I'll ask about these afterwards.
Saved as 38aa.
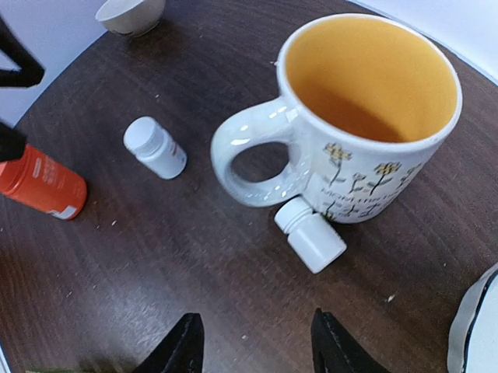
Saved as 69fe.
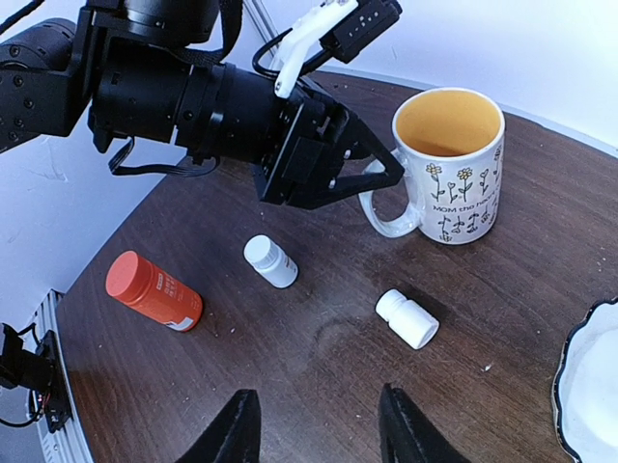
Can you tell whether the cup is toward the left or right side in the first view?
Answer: Right.
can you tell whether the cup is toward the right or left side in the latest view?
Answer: Right.
